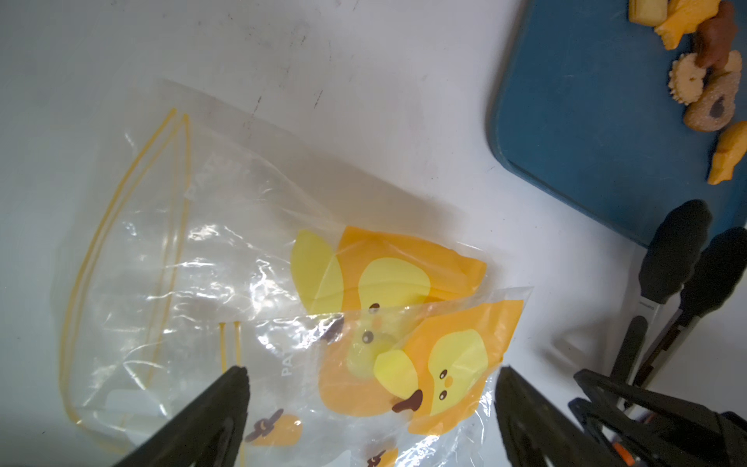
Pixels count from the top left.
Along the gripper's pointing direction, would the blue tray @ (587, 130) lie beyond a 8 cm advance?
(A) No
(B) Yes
(B)
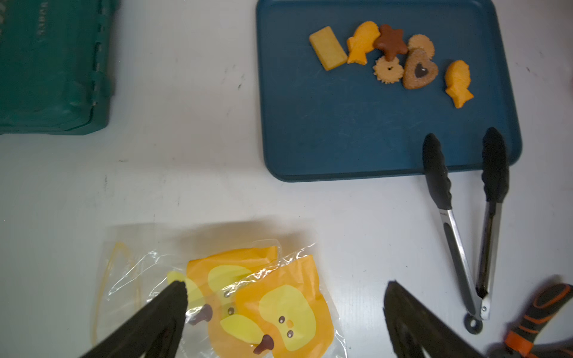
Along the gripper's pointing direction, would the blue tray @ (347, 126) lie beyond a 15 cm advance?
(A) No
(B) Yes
(B)
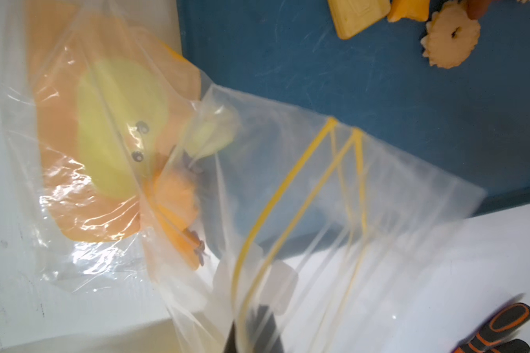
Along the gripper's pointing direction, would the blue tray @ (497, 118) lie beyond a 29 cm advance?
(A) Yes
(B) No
(B)
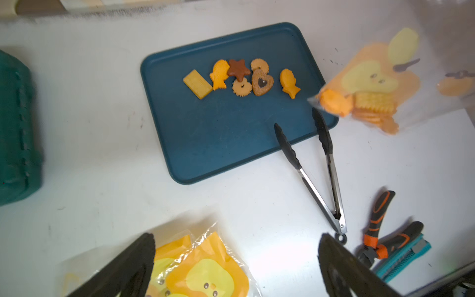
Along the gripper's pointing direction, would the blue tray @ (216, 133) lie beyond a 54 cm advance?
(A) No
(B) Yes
(A)
